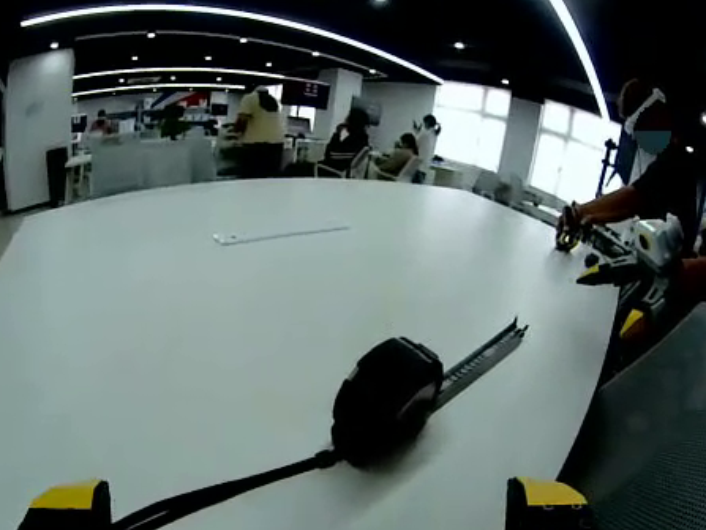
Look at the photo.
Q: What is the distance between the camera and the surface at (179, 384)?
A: 0.254 m.
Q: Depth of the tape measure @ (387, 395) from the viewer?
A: 0.201 m.
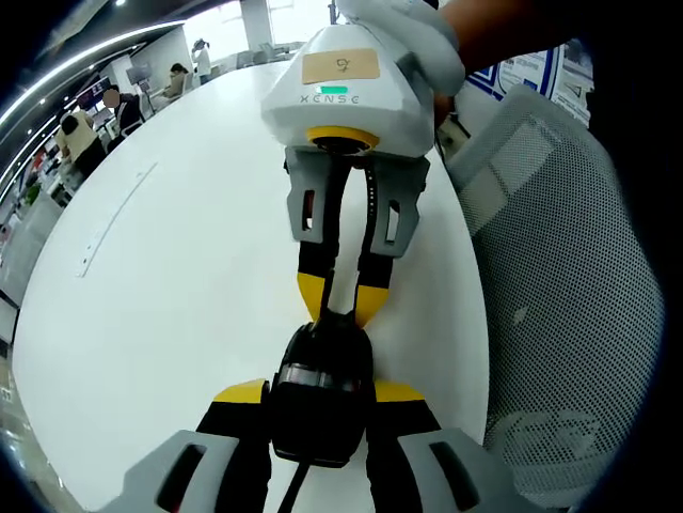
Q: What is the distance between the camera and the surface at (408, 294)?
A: 0.194 m.
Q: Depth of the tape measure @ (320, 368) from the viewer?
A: 0.090 m.
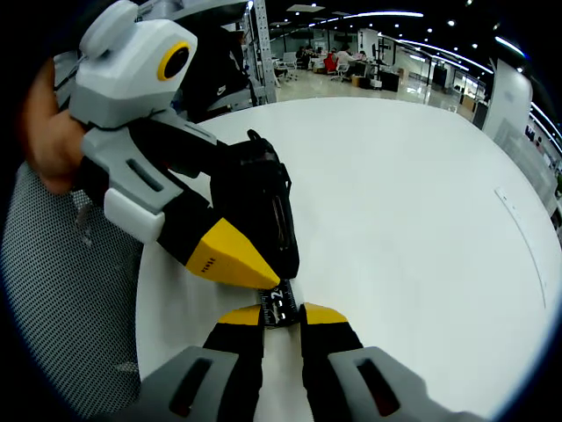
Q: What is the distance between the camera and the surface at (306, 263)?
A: 0.148 m.
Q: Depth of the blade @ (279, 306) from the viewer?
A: 0.109 m.
